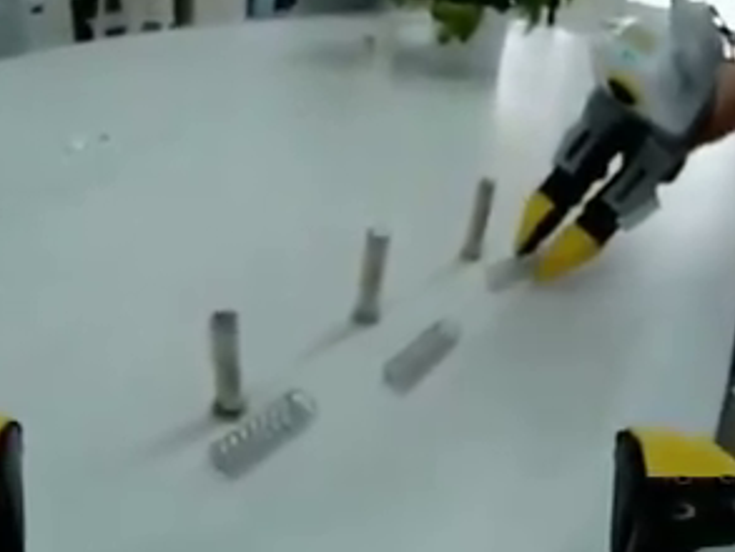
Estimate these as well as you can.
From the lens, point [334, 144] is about 54 centimeters away.
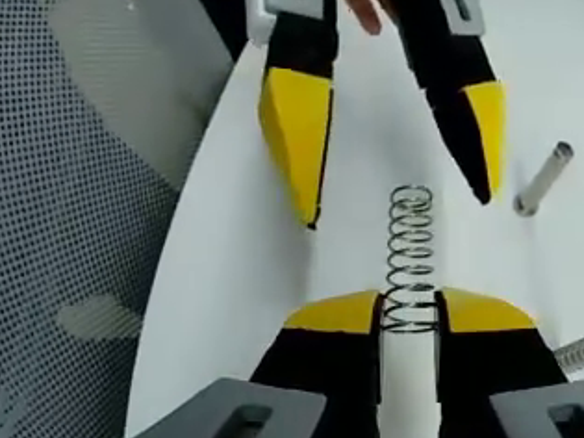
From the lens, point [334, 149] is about 24 centimeters away.
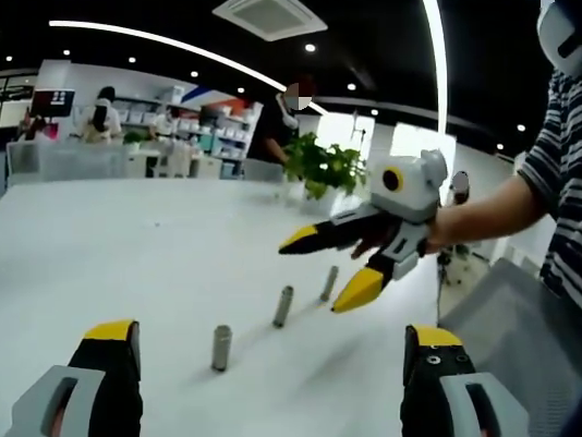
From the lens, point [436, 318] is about 33 centimeters away.
